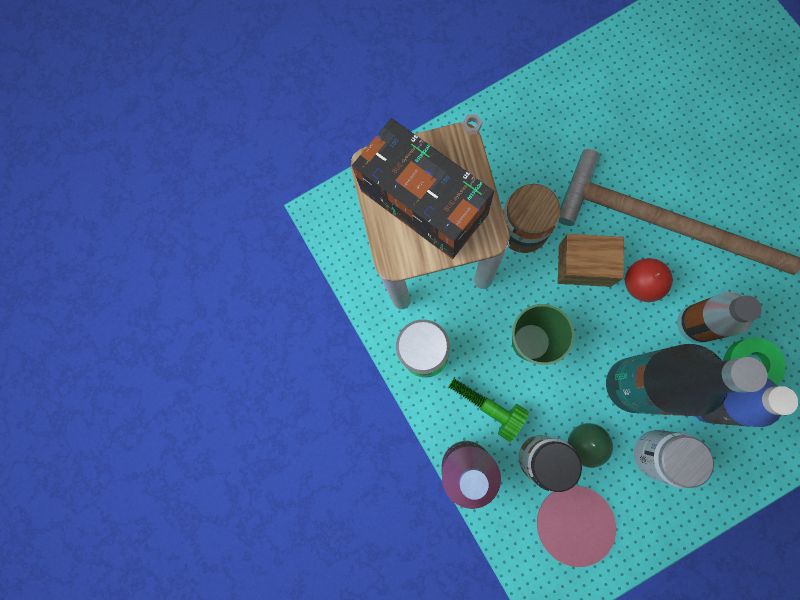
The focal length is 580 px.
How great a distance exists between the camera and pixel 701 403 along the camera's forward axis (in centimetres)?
57.8

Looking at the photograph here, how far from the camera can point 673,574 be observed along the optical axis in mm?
1437

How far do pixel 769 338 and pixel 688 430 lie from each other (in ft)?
0.559

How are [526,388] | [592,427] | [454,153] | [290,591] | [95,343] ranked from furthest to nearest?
[95,343], [290,591], [526,388], [592,427], [454,153]

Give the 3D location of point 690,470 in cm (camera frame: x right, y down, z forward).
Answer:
(33.9, 19.9, 67.6)

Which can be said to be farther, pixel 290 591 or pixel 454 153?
pixel 290 591

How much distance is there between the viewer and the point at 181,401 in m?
1.597

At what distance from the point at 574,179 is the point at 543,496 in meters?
0.442

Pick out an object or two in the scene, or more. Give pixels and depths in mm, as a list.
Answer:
- ball (591, 444): 730 mm
- jar (674, 458): 679 mm

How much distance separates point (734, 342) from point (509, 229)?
349 mm

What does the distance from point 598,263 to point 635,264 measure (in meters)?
0.057

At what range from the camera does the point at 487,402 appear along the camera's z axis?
0.771 meters

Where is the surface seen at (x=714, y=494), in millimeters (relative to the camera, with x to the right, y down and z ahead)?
(414, 256, 763)

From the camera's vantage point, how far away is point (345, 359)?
1586 millimetres

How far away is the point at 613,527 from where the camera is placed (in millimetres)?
760

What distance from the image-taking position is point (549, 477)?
674 millimetres

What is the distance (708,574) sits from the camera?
4.696 ft

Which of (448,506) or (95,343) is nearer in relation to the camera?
(448,506)
